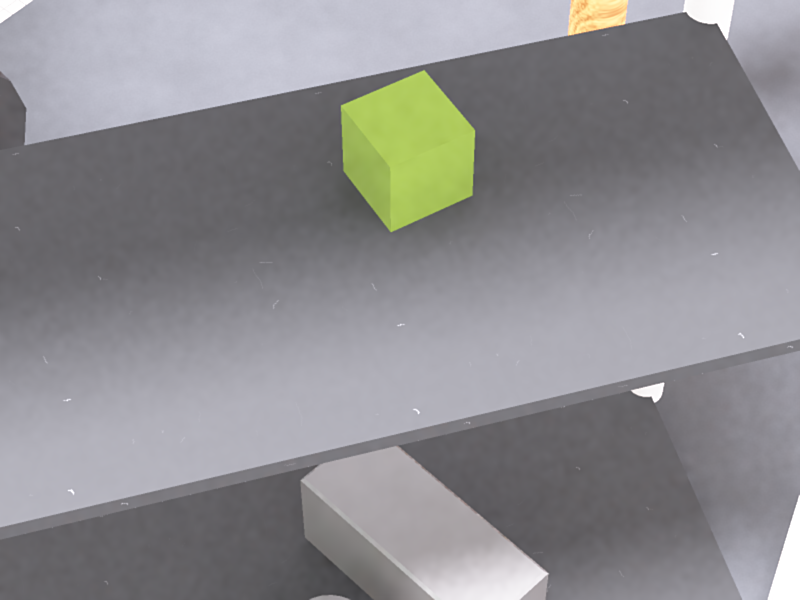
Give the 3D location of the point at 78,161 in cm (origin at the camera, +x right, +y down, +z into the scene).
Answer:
(-11.2, -4.8, 65.4)

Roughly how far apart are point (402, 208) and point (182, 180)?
0.260 feet

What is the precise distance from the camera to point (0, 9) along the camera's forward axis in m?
2.29

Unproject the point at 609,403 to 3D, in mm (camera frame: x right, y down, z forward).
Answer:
(98, 48, 880)

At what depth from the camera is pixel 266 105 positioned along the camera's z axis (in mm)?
670

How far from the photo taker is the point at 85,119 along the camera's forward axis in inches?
39.49

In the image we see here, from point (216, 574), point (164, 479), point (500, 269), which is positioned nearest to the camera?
point (164, 479)

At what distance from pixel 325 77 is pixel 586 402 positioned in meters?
0.26

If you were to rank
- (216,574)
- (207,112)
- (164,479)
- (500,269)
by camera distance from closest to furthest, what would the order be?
(164,479) < (500,269) < (207,112) < (216,574)

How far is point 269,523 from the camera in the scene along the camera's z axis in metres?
0.84

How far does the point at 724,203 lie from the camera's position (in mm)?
641

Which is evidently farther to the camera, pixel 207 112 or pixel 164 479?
pixel 207 112

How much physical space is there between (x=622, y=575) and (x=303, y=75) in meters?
0.35

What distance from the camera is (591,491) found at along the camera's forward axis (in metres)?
0.85

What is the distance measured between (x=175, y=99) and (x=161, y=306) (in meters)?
0.41

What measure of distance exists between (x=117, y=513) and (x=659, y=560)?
242 millimetres

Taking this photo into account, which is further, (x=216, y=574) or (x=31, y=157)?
(x=216, y=574)

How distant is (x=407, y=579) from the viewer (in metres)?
0.77

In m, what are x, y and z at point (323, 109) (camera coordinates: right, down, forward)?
(-0.027, -0.068, 0.669)

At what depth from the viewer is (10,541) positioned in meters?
0.83

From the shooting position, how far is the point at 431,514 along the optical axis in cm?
78.5

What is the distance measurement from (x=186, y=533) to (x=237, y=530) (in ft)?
0.07
